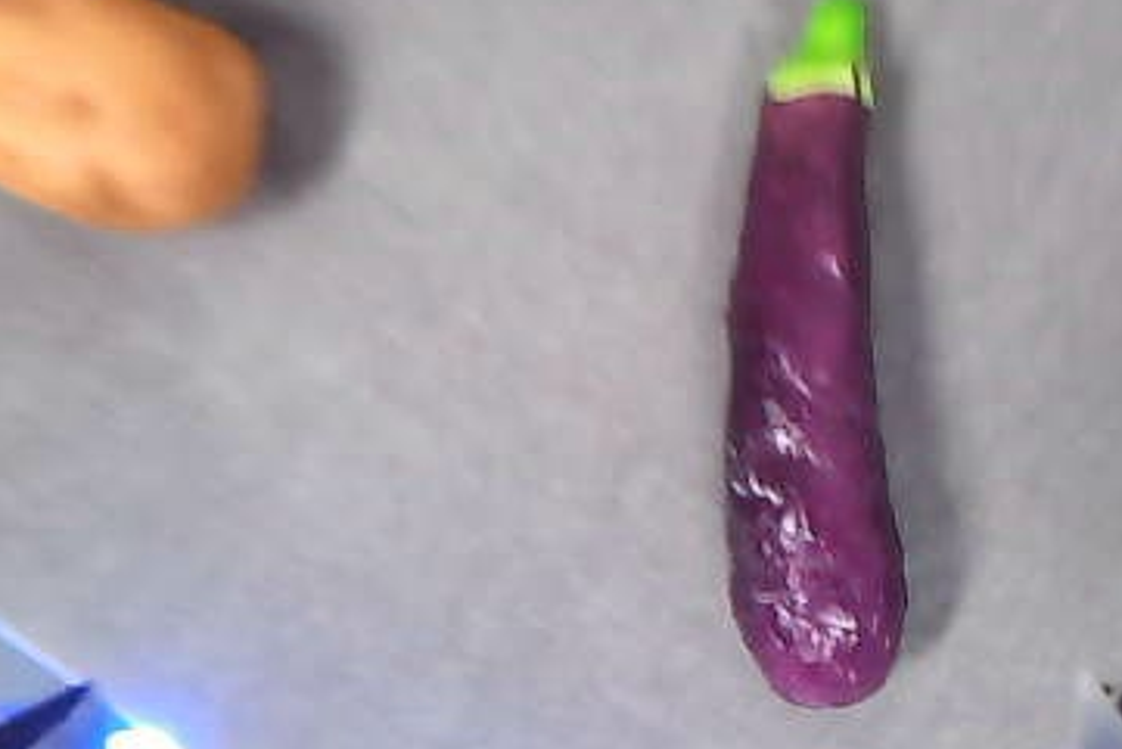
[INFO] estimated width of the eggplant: 3.2 cm
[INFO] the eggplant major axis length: 15.5 cm
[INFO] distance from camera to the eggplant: 31.6 cm
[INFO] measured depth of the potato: 33.3 cm
